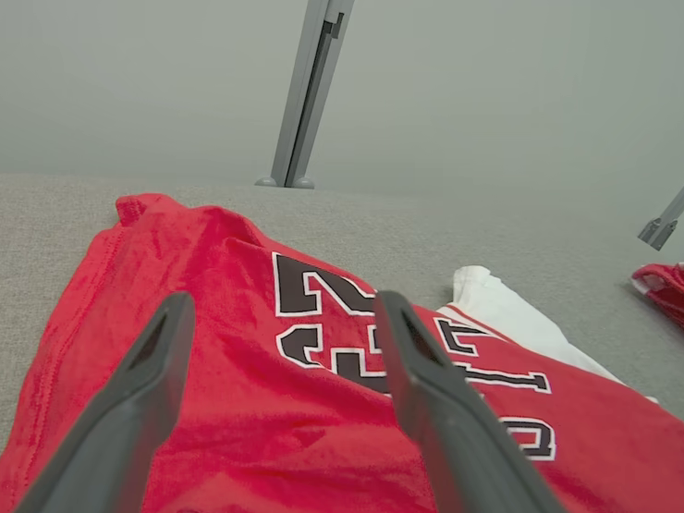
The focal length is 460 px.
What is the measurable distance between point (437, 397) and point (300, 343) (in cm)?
19.2

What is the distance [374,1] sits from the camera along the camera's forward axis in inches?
25.42

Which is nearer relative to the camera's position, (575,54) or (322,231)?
(322,231)

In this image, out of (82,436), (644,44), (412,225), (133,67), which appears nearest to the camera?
(82,436)

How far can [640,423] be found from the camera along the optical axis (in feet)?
0.86

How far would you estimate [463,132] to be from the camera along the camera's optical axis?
844mm

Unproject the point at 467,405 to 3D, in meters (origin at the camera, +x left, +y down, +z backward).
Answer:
(-0.019, 0.023, -0.074)

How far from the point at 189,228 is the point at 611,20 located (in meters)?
0.85

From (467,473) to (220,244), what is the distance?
25.2cm

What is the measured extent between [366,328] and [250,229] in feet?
0.32

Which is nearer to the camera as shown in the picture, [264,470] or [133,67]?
[264,470]

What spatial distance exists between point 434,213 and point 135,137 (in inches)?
16.91

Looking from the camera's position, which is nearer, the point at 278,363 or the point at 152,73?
the point at 278,363

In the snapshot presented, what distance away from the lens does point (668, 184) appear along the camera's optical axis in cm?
113.4

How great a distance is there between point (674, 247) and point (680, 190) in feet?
0.46

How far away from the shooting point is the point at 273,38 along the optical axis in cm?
61.7

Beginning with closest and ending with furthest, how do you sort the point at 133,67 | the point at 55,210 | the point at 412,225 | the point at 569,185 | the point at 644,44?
the point at 55,210 → the point at 412,225 → the point at 133,67 → the point at 644,44 → the point at 569,185

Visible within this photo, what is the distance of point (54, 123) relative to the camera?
56.9 centimetres

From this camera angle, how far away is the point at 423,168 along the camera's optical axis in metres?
0.87

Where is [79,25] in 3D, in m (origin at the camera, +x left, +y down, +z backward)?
(0.318, -0.282, -0.514)

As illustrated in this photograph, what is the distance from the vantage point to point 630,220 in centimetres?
117.8

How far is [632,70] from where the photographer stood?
0.88 metres

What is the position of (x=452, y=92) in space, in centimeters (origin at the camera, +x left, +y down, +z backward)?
(-18.6, -27.5, -78.5)
